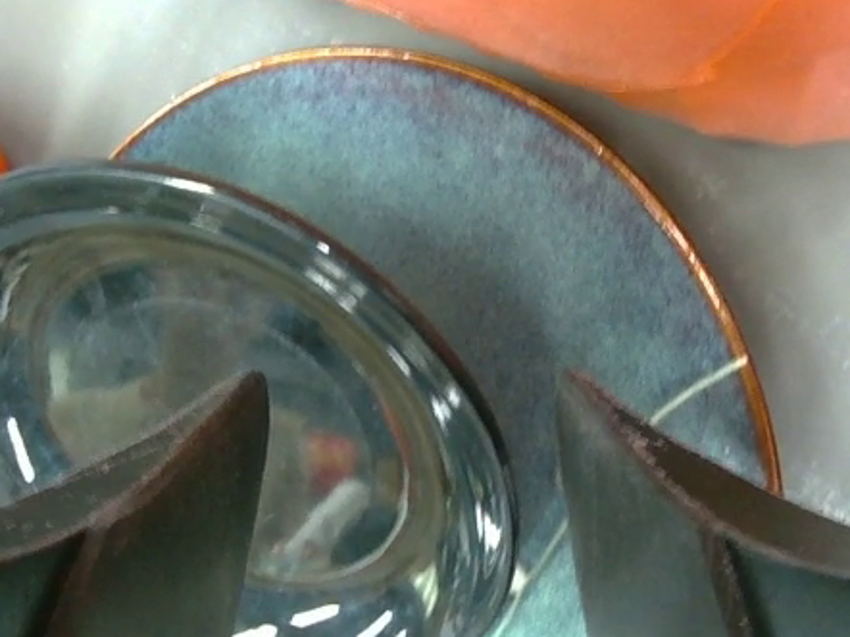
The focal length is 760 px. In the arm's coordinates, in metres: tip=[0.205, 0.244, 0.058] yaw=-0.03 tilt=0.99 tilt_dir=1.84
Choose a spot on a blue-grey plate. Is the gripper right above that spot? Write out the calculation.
Blue-grey plate: pixel (466, 189)
Going straight down, the gripper lands at: (411, 380)
Error right in the image ≈ 0.001 m
Error up in the image ≈ 0.043 m
Image right, in the arm's axes = (cos(yaw), sin(yaw)) = (cos(-0.03), sin(-0.03)) = (1.000, -0.030)
Image up, in the arm's axes = (-sin(yaw), cos(yaw)) = (0.030, 1.000)
Move = error right × image right + error up × image up = 0.001 × (1.000, -0.030) + 0.043 × (0.030, 1.000) = (0.002, 0.043) m
Target = tip + move = (0.205, 0.244) + (0.002, 0.043) = (0.207, 0.287) m
Length of the move = √(0.002² + 0.043²) = 0.043 m
Lined up (within 0.02 m)? 0.043 ≥ 0.02, so no
